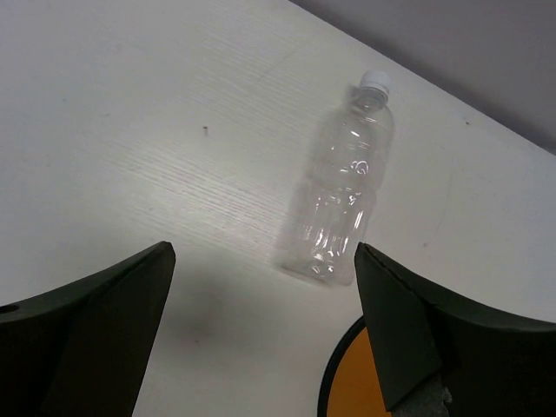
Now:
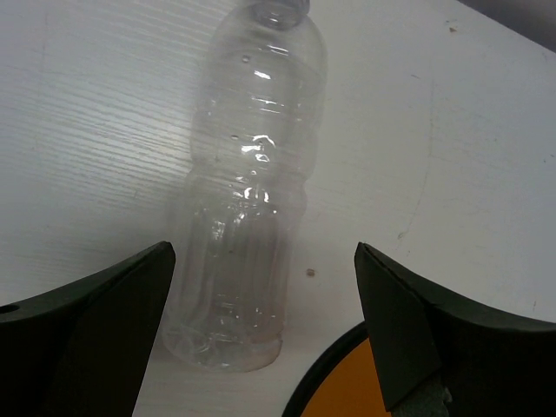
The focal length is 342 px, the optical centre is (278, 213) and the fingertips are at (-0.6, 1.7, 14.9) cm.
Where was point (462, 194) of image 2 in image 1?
[470, 226]
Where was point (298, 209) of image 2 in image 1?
[370, 207]
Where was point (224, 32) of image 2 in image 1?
[334, 111]
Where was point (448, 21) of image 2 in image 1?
[465, 118]
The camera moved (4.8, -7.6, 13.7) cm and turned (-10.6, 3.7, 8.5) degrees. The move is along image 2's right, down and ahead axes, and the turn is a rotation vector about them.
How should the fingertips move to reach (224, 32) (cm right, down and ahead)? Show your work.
Same point in image 1: (334, 111)
Lens distortion: small
Corrected for the turn = (334, 111) rotated by (10.6, -3.7, -8.5) degrees = (293, 32)
Disparity in x = 293 - 224 = 69 px
Pixels from centre = 293 - 278 = 15 px
Depth = (focal length × move right - pixels from centre × move ahead) / disparity = (342 × 4.8 - 15 × 13.7) / 69 = (1641.6 - 205.5) / 69 = 1436.1 / 69 = 20.8 cm
Right of the camera = (x - centre x) × depth / focal length = (224 - 278) × 20.8 / 342 = -3.3 cm
Down from the camera = (y - centre y) × depth / focal length = (32 - 213) × 20.8 / 342 = -11.0 cm
Offset = (right, down, depth) - fingertips = (-3.3, -11.0, 20.8) - (-0.6, 1.7, 14.9) = (-2.7, -12.7, 5.9) cm
Between the fingers? no
